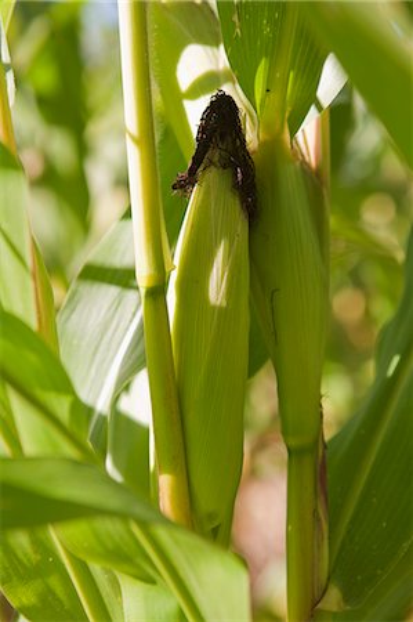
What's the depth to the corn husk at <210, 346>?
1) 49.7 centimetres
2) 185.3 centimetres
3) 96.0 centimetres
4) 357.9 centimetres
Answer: 3) 96.0 centimetres
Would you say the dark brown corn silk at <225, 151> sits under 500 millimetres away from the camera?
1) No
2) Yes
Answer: 1) No
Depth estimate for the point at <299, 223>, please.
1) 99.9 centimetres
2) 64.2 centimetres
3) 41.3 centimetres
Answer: 1) 99.9 centimetres
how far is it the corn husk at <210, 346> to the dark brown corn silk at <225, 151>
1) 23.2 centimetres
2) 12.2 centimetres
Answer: 2) 12.2 centimetres
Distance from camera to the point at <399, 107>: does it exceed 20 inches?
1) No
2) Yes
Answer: 2) Yes
